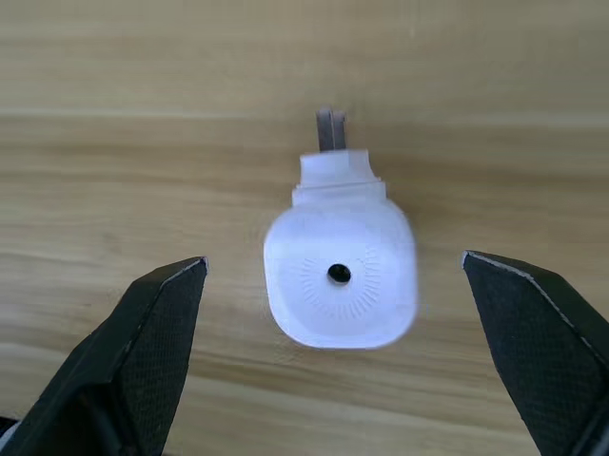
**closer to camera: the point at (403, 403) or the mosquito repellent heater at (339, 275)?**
mosquito repellent heater at (339, 275)

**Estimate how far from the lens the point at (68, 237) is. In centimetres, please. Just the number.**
20.1

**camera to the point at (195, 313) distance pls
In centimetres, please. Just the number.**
9.9

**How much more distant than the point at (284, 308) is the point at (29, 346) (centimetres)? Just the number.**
10.1

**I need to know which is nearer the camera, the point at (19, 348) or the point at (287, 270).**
point at (287, 270)

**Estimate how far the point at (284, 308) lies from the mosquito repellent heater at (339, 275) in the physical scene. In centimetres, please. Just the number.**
2.1

